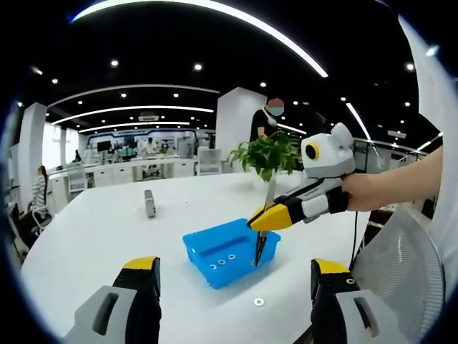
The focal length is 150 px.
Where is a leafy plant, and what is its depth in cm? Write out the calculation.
Position in the image: (273, 153)
Edge pixels: (259, 138), (271, 175)
Span in the image = sqrt((271 - 259)^2 + (175 - 138)^2) = 39 px
Physical span: about 20.9 cm
Depth = focal length * physical span / span in the image = 150 * 20.9 / 39 = 80.4 cm
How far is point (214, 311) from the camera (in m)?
0.166
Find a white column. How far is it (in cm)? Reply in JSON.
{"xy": [237, 107], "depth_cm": 292.9}
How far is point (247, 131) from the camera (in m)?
3.099
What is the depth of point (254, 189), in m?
0.869
